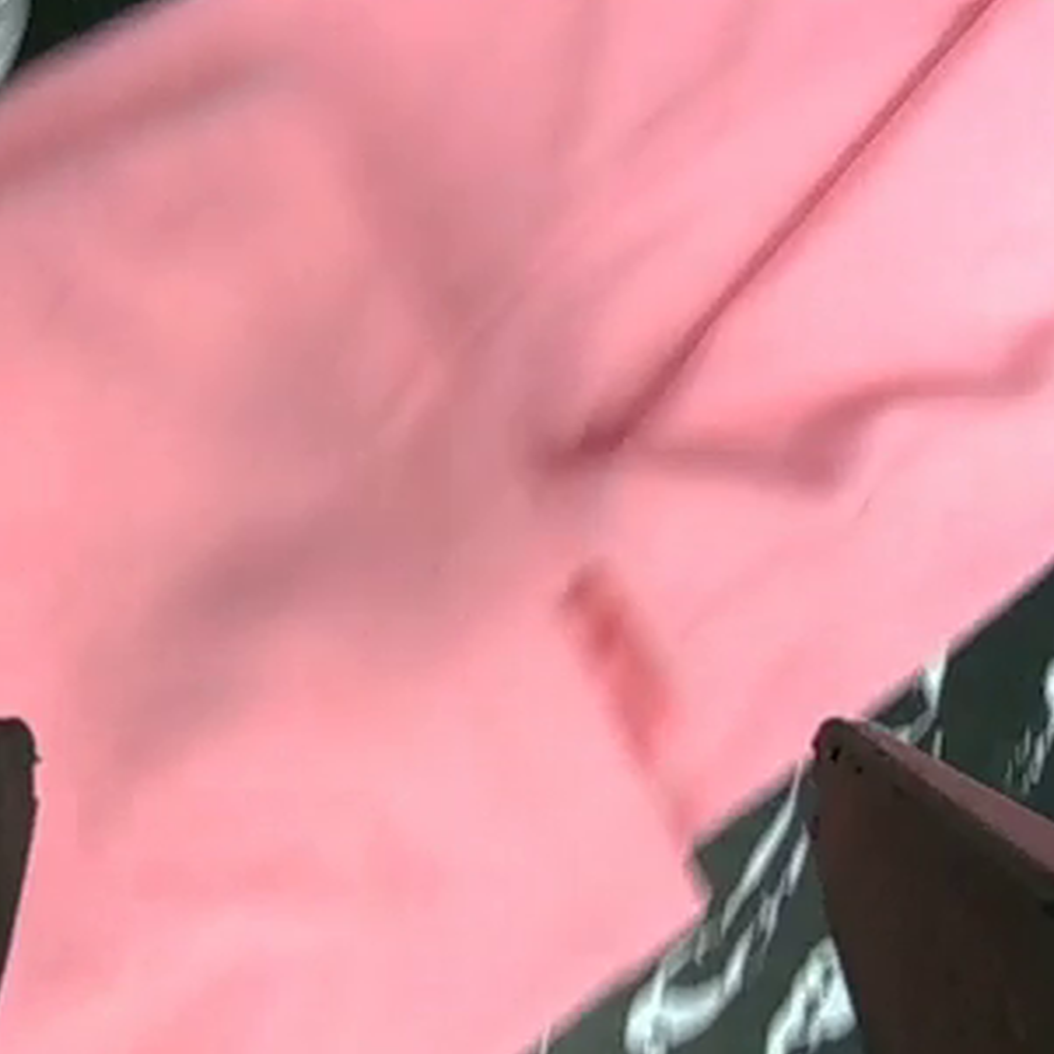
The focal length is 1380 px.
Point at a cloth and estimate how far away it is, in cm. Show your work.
Pixel: (470, 372)
Edges: (67, 55), (664, 944)
Apparent size = sqrt((664 - 67)^2 + (944 - 55)^2) = 1071 px
Actual size ≈ 21.4 cm
Depth = focal length * actual size / apparent size = 1380 * 21.4 / 1071 = 27.6 cm
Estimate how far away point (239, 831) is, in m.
0.261
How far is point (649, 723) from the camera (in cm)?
28.2
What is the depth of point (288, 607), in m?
0.254
